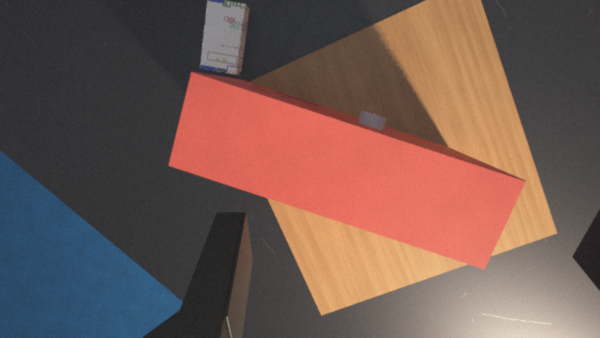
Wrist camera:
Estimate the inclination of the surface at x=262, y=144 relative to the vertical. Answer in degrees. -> 90 degrees
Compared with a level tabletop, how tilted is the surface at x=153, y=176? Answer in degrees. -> 0 degrees
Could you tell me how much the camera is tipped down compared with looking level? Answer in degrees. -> 78 degrees
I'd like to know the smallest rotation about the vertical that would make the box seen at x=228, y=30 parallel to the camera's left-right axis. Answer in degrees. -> 80 degrees
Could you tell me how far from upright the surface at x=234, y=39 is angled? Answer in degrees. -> 88 degrees
